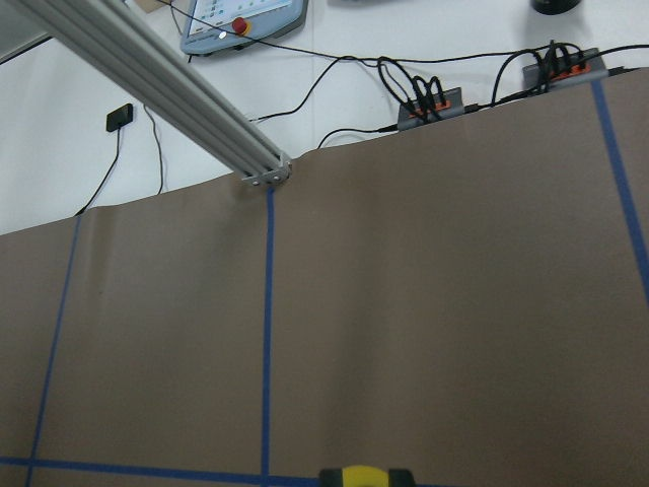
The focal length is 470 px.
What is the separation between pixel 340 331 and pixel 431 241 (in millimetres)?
142

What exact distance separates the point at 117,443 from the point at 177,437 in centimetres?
10.4

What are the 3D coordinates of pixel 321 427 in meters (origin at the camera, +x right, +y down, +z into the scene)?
(-0.003, 0.199, 0.501)

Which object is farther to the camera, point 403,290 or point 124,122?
point 124,122

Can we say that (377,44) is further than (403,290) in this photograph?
Yes

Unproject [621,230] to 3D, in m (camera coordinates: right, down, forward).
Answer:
(0.277, -0.010, 0.436)

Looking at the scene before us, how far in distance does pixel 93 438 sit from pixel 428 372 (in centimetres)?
47.3

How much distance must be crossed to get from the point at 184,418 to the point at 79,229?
0.410 meters

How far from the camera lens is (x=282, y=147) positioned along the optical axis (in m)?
0.805

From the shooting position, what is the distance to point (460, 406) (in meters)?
0.447

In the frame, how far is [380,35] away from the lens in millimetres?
786

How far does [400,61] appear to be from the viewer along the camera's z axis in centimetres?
75.0

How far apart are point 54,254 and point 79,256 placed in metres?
0.071

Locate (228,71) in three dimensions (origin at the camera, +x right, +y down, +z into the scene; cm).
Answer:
(-19.2, -34.0, 93.4)

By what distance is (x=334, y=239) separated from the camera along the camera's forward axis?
1.870 feet

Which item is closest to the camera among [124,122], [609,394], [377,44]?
[609,394]

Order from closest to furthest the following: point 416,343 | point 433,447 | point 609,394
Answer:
1. point 609,394
2. point 433,447
3. point 416,343

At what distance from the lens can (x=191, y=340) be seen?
2.027 feet

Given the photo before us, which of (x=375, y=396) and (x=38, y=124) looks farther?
(x=38, y=124)

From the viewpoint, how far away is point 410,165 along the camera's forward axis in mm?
557

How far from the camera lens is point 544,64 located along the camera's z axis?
57.3 centimetres

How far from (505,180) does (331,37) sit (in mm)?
487

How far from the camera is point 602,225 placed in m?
0.444
